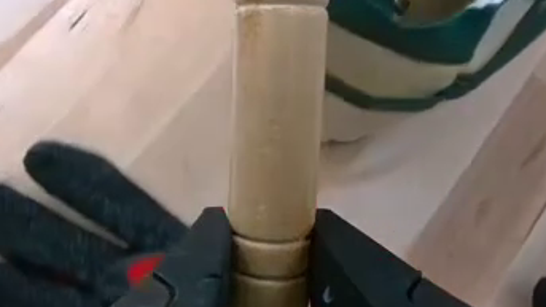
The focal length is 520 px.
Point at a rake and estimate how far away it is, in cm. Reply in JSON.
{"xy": [279, 120], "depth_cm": 9.4}
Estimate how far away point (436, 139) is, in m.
0.278
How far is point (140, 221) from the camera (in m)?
0.248
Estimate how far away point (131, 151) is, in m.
0.268
